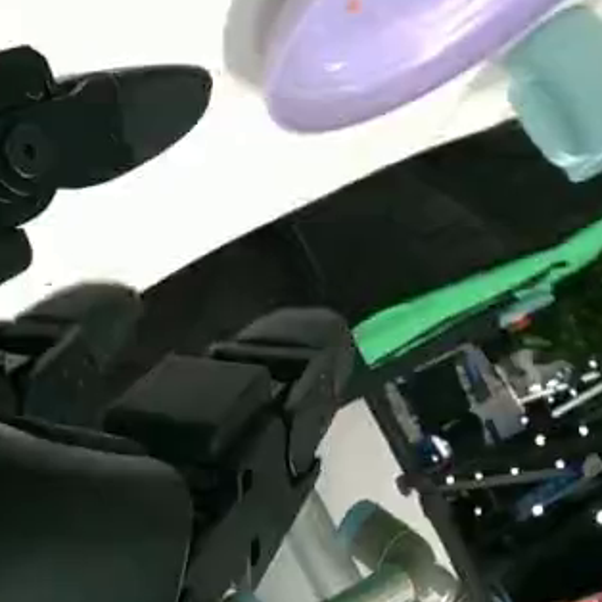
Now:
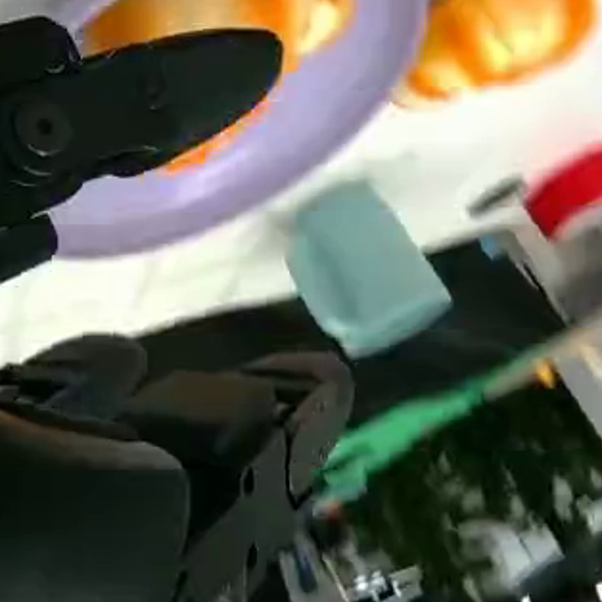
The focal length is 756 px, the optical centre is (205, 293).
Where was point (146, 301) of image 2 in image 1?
[367, 150]
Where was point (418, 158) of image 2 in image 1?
out of view
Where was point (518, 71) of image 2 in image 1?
out of view
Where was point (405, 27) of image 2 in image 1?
out of view
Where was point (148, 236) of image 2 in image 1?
[390, 98]
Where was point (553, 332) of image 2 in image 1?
out of view
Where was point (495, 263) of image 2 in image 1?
out of view
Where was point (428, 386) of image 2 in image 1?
out of view
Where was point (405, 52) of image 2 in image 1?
out of view
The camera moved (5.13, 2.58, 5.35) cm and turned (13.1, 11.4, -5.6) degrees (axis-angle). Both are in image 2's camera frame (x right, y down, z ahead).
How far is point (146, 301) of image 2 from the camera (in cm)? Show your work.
Same point in image 1: (367, 150)
Lens distortion: small
Corrected for the turn = (367, 150) rotated by (-13.1, -11.4, 5.6) degrees = (217, 335)
Parallax in x = 217 - 146 = 71 px
Pixels from centre = 217 - 205 = 12 px
Depth = (focal length × move right - pixels from centre × move ahead) / parallax = (756 × 5.13 - 12 × 5.35) / 71 = (3878.28 - 64.2) / 71 = 3814.08 / 71 = 53.7 cm
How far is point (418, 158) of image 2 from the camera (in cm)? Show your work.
Same point in image 1: out of view, so can't triangulate
Depth by eye ≈ 52.1 cm
